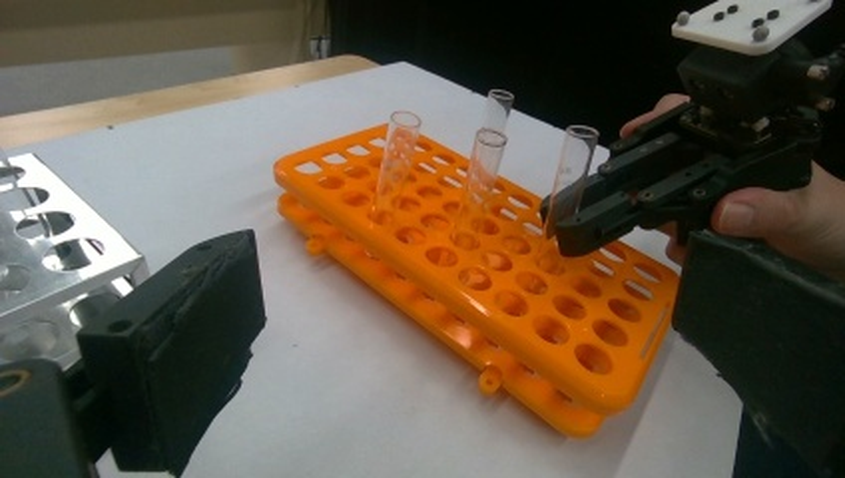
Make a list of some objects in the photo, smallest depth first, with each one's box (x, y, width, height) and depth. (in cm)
1. silver metal rack: [0, 153, 149, 215], 15.8 cm
2. orange test tube rack: [273, 125, 405, 313], 20.1 cm

